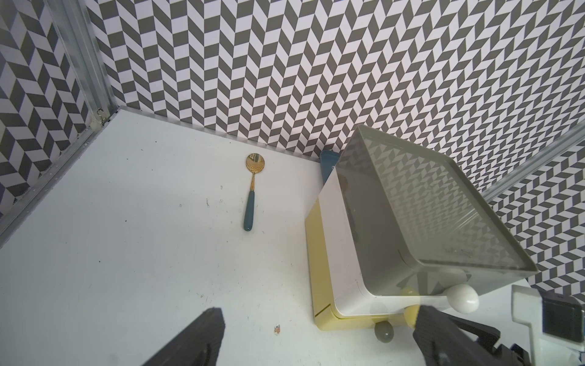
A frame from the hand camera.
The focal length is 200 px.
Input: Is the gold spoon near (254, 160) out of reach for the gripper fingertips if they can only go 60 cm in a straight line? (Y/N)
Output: N
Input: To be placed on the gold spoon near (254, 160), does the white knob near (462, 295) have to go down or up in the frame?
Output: Up
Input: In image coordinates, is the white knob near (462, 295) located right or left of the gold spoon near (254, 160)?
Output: Right
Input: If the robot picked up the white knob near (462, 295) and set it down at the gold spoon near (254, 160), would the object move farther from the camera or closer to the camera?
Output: Farther
